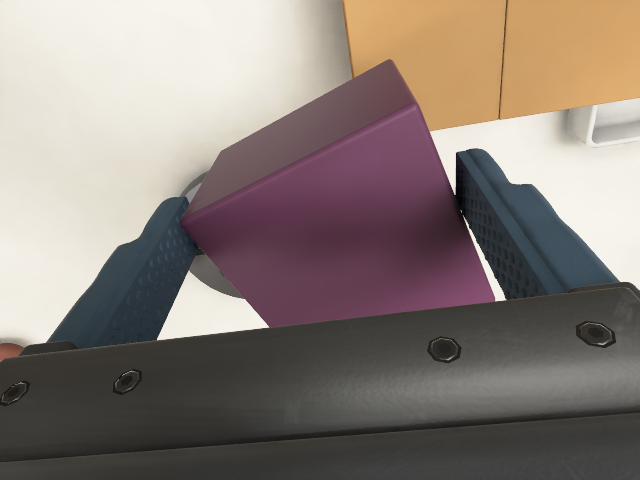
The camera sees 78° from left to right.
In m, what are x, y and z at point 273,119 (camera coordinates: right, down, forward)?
(-0.044, -0.115, 0.379)

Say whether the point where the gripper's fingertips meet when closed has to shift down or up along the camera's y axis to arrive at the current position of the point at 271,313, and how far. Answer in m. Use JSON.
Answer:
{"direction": "down", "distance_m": 0.047}

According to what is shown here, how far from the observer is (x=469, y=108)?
243 mm

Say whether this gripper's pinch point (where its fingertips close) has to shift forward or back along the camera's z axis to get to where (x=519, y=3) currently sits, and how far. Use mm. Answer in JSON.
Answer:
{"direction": "forward", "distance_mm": 59}

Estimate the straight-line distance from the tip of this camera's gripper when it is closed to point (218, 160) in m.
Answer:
0.06

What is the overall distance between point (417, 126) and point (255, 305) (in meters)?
0.09

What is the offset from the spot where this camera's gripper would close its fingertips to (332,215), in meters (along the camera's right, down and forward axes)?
(0.004, 0.008, -0.015)

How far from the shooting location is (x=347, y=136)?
4.79 inches

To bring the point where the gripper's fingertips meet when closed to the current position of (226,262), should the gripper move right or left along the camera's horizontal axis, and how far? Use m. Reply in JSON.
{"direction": "left", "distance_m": 0.035}

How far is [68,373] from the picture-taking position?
0.07 m

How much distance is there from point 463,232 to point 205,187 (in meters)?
0.10

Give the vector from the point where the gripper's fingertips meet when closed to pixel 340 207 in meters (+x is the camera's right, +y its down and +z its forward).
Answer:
(0.007, 0.005, -0.017)

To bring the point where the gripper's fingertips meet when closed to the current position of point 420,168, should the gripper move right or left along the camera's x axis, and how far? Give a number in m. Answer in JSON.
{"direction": "right", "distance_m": 0.032}

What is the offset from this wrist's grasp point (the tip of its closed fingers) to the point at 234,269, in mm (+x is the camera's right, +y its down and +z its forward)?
(-33, 27, 0)

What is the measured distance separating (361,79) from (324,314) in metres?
0.10

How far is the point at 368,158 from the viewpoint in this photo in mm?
124

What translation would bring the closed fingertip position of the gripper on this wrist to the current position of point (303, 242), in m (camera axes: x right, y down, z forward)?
(-0.006, 0.017, -0.008)

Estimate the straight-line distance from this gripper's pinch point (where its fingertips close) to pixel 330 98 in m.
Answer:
0.04

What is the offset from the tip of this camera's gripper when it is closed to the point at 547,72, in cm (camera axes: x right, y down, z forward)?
(13.1, -8.0, 7.7)

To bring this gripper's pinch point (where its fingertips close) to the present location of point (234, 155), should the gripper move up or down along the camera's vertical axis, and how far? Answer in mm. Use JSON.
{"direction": "up", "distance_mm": 20}
